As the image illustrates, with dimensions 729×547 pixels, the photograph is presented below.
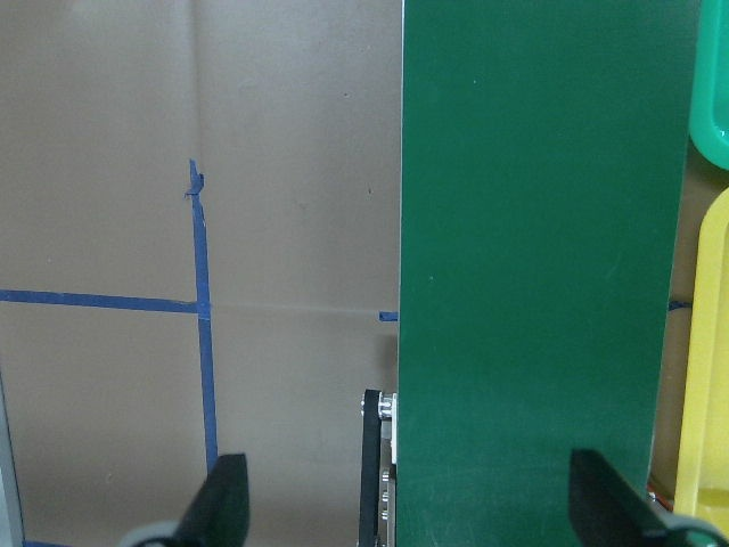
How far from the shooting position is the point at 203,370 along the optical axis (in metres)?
0.418

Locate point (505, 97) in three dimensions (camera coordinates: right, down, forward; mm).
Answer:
(71, -91, 279)

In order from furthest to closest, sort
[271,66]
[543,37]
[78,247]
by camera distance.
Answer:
[78,247]
[271,66]
[543,37]

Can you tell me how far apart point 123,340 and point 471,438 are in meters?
0.284

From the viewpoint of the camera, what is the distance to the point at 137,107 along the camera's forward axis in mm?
385

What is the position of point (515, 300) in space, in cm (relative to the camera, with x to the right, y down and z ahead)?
(8.2, 1.7, 29.9)

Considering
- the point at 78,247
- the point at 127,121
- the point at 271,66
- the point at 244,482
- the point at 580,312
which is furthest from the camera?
the point at 78,247

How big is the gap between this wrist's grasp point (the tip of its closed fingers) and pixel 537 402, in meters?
0.174

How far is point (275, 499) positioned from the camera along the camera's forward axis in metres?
0.432

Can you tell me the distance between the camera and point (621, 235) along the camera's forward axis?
28.4 cm

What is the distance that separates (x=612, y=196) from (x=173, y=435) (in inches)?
14.71

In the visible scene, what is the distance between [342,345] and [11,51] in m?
0.332

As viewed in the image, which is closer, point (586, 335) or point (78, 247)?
point (586, 335)

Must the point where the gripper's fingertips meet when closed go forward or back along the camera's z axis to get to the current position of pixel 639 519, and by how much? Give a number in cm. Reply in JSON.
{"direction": "back", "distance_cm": 4.9}

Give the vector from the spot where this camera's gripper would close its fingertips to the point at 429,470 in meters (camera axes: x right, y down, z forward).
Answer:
(0.026, 0.064, 0.167)

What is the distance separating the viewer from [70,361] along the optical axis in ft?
1.429

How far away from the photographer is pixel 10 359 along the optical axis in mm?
443

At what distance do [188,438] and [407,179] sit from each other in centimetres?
29.0

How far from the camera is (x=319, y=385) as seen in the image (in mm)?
406

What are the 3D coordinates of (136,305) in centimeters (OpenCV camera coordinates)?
(-18.6, 2.9, 41.6)

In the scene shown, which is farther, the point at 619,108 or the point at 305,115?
the point at 305,115

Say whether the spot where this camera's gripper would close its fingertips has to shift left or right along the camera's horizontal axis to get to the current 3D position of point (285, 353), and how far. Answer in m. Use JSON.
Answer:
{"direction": "left", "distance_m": 0.077}

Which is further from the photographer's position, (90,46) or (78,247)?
(78,247)

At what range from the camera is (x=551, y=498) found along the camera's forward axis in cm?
32.0

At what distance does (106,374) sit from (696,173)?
461 millimetres

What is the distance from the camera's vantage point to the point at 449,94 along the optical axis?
0.924 ft
